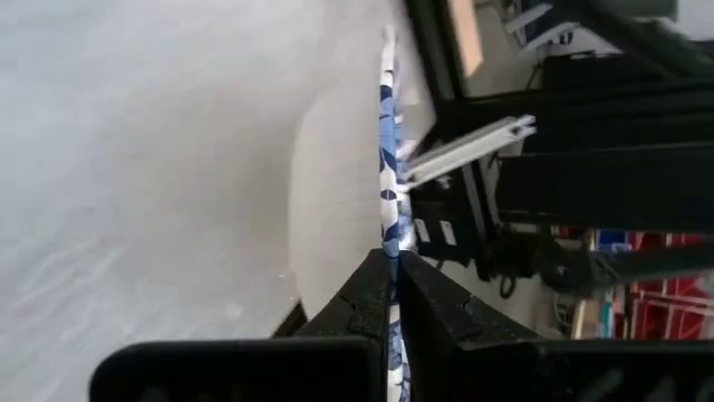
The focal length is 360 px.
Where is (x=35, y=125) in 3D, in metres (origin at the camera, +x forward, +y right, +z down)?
(0.143, -0.130, -0.032)

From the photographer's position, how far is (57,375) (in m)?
0.151

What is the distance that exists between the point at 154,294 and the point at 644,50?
404 millimetres

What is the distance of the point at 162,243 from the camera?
18.4cm

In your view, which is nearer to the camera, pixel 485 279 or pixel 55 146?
pixel 55 146

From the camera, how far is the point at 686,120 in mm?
298

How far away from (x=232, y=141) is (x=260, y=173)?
28mm

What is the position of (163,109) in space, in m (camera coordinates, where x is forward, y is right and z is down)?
(0.183, -0.100, -0.048)

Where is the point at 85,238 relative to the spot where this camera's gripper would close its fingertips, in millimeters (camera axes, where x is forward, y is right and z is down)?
(48, -131, -4)

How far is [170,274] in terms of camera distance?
18.8cm

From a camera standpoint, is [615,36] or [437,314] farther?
[615,36]

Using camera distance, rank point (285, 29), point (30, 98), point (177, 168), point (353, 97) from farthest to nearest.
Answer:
point (353, 97) > point (285, 29) > point (177, 168) > point (30, 98)

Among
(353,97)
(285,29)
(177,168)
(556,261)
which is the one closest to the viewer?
(177,168)

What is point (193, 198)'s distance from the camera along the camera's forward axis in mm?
197

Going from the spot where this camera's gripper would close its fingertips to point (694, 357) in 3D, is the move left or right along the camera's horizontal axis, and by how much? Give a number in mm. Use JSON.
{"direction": "right", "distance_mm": 22}

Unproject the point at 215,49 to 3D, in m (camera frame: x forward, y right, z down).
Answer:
(0.204, -0.082, -0.088)

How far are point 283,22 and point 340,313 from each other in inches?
9.10

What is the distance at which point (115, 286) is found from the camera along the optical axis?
0.168 m

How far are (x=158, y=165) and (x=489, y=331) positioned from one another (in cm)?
17.8

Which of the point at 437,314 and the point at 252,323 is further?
the point at 252,323

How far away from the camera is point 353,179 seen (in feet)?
1.016

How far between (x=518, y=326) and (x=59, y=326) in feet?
0.593

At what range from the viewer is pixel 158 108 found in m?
0.181

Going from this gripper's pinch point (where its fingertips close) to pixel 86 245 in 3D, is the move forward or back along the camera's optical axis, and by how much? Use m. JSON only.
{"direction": "forward", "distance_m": 0.048}

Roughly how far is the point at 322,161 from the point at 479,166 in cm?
24.9

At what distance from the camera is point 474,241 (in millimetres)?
509

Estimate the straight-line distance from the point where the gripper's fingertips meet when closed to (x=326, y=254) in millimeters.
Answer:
182
